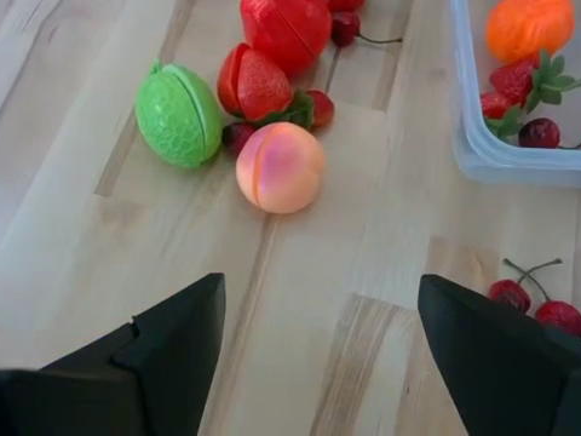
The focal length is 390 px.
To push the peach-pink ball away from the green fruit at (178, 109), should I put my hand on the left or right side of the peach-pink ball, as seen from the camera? left
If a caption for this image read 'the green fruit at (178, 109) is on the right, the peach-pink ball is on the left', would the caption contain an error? yes
